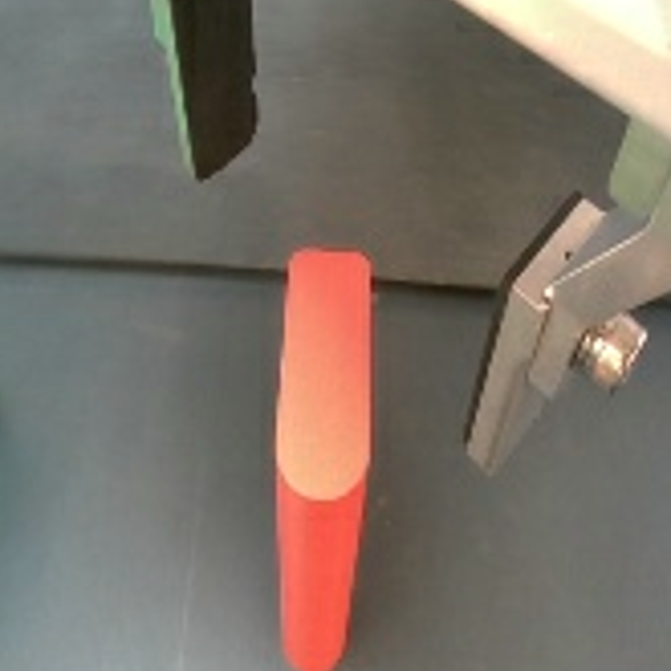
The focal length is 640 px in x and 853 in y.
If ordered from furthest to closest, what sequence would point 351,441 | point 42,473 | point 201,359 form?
1. point 201,359
2. point 42,473
3. point 351,441

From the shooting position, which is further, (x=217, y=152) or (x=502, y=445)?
(x=217, y=152)

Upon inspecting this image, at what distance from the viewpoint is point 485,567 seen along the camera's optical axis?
9.86 inches

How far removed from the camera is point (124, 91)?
0.992 ft

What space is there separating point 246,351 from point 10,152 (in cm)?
13.7

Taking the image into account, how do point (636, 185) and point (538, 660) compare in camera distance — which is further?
point (538, 660)

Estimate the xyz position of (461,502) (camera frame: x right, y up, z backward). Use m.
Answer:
(0.053, -0.052, -0.264)

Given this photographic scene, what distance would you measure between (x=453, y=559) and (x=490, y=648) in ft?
0.096

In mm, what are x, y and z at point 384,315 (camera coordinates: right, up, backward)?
(24, 7, -312)

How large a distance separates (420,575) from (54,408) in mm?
168

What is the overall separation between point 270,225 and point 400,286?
68 mm

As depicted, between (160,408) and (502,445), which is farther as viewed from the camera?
(160,408)

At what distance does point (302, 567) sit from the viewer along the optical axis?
0.174 m

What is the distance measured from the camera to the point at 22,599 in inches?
9.23

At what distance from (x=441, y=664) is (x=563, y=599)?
5.4 centimetres

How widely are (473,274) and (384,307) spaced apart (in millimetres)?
45

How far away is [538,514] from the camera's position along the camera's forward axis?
26.3 centimetres

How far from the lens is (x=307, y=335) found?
17.4cm

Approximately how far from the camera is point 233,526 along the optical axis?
25.4 cm

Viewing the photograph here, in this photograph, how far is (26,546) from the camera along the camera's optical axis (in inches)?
9.65

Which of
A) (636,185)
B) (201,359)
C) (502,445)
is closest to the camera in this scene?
(636,185)

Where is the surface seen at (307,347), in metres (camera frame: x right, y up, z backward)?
(-0.008, -0.003, -0.171)

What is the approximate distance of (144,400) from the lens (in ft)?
0.923
